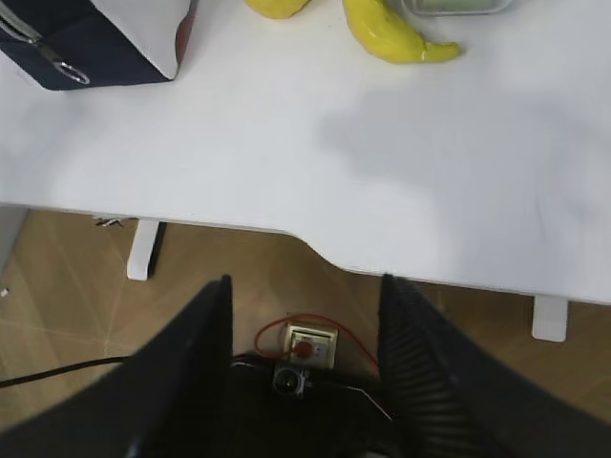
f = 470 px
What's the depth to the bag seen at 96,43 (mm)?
I'd estimate 388 mm.

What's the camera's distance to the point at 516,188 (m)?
The point at 516,188 sits about 0.337 m away.

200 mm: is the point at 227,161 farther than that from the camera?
Yes.

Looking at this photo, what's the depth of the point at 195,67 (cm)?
It's 43.2 cm away.

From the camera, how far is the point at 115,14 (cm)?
Close to 36.6 cm.

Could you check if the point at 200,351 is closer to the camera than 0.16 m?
Yes.

